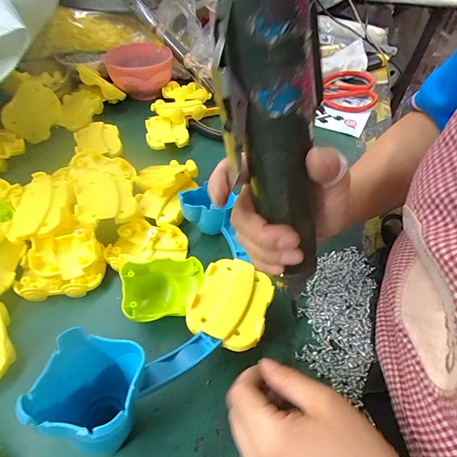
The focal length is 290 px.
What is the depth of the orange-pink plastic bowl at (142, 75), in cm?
54.1
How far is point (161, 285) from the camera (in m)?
0.262
